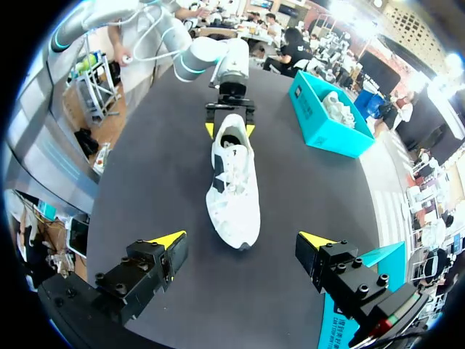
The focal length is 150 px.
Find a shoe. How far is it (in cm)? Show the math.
Pixel: (231, 199)
Endpoints: (212, 184), (255, 180)
Span in the image = √((255 - 212)² + (184 - 180)²) = 43 px
True span ≈ 8.9 cm
Depth = focal length × true span / span in the image = 150 × 8.9 / 43 = 31.0 cm
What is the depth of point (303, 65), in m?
1.310
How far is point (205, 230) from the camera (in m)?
0.316
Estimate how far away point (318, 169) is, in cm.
46.7
